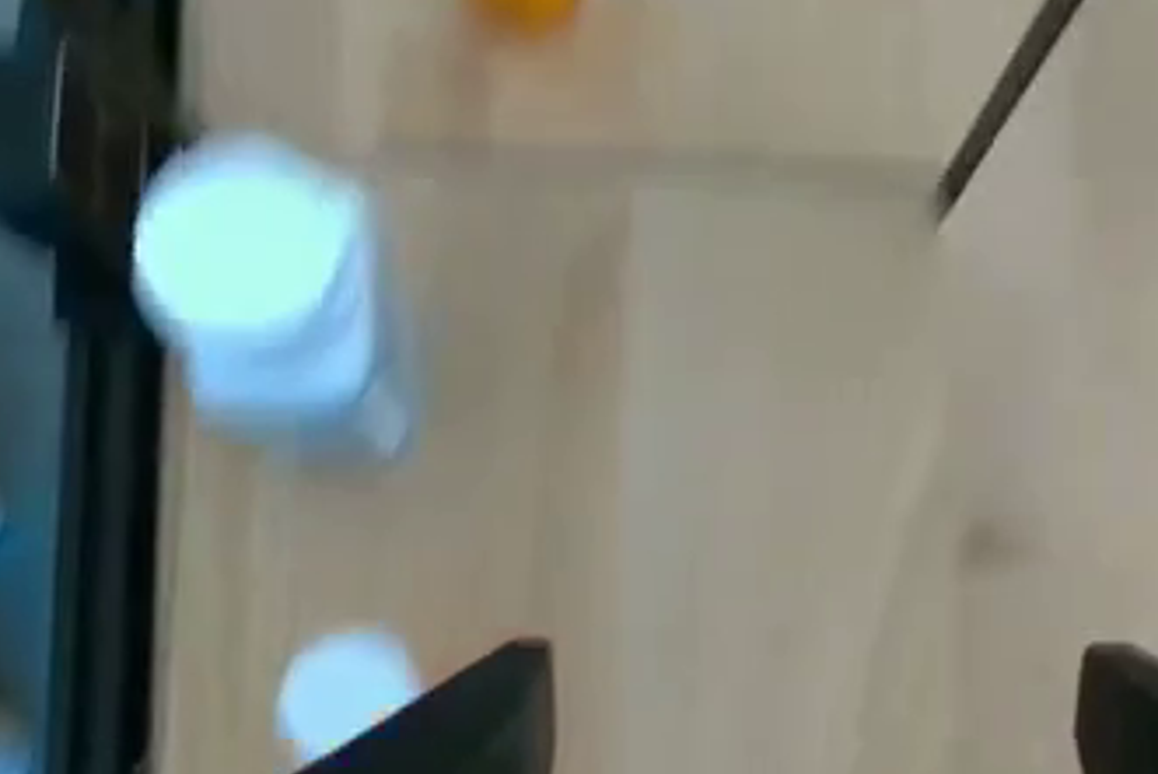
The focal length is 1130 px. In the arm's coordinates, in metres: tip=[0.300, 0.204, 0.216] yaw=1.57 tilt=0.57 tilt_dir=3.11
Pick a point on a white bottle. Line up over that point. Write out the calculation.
White bottle: pixel (260, 253)
Spot straight below the gripper: (741, 749)
Offset right in the picture ≈ -0.092 m
Offset up in the picture ≈ 0.087 m
Picture right, in the arm's axes = (cos(yaw), sin(yaw)) = (cos(1.57), sin(1.57)) = (0.001, 1.000)
Picture up, in the arm's axes = (-sin(yaw), cos(yaw)) = (-1.000, 0.001)
Move = offset right × picture right + offset up × picture up = -0.092 × (0.001, 1.000) + 0.087 × (-1.000, 0.001) = (-0.087, -0.092) m
New position = tip + move = (0.300, 0.204) + (-0.087, -0.092) = (0.213, 0.112) m
Distance to move = √((-0.087)² + (-0.092)²) = 0.127 m
Lined up before moving (within 0.02 m)? 0.127 ≥ 0.02, so no
